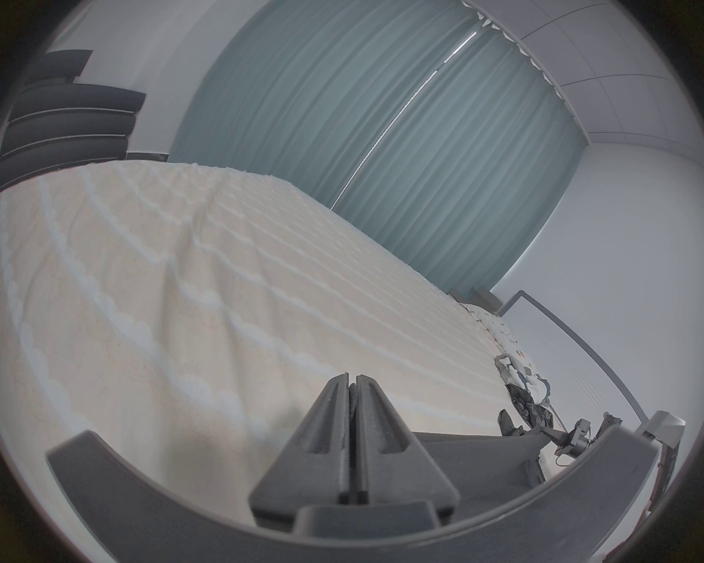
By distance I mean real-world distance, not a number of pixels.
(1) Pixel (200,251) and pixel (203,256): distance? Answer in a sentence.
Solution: The straight-line distance between pixel (200,251) and pixel (203,256) is 1.1 centimeters.
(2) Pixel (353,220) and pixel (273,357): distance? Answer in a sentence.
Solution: The straight-line distance between pixel (353,220) and pixel (273,357) is 142.9 centimeters.
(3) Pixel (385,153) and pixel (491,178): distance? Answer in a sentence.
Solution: The straight-line distance between pixel (385,153) and pixel (491,178) is 94.5 centimeters.
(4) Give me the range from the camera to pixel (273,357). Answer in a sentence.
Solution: Pixel (273,357) has a depth from the camera of 16.0 centimeters.
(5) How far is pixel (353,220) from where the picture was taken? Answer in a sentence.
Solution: The camera sees pixel (353,220) at a depth of 147.0 centimeters.
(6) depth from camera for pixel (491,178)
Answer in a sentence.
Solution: The distance from the camera to pixel (491,178) is 127.7 centimeters.
